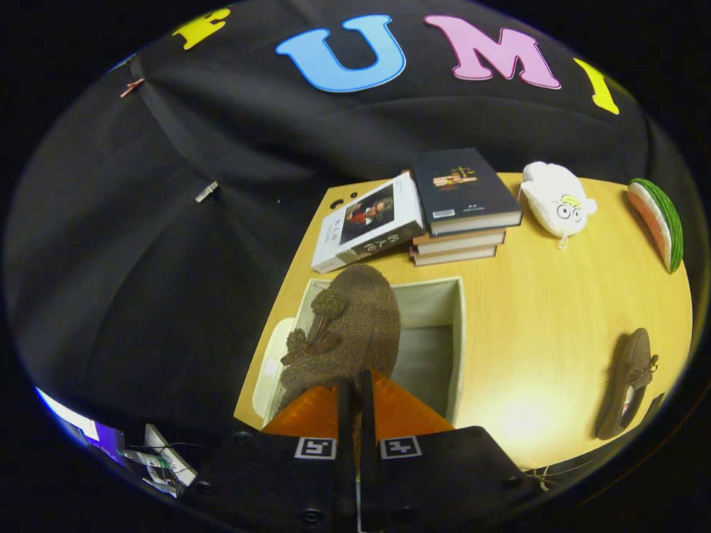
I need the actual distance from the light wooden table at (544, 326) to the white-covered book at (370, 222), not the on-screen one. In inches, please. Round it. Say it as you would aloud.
sixteen inches
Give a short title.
Gripper over a cluttered wooden table
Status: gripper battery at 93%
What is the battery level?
93%
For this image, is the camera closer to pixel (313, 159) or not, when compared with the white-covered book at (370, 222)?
no
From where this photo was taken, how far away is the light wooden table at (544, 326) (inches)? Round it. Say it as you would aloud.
twelve inches
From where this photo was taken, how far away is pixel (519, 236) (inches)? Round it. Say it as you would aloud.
seventeen inches
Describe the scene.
A two-fingered gripper with orange parts faces a light wooden table holding books, a pale bin with a brown shoe-like item in it, a white plush toy, a watermelon-slice-shaped object and a brown shoe. Behind the table hangs a black cloth with large colourful letters on it.
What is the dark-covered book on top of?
The dark-covered book is on top of a stack of other books.
